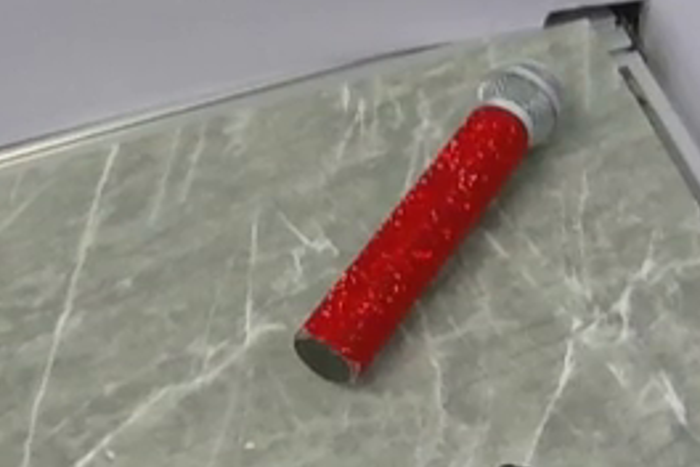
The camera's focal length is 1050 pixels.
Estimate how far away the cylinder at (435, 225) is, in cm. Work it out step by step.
Real size ≈ 3.9 cm
Edge pixels: (400, 199), (458, 242)
Size in pixels = sqrt((458 - 400)^2 + (242 - 199)^2) = 72 px
Distance from the camera = focal length * real size / size in pixels = 1050 * 3.9 / 72 = 56.9 cm
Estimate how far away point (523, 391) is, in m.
0.52
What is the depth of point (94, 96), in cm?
74.0
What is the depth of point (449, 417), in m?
0.52
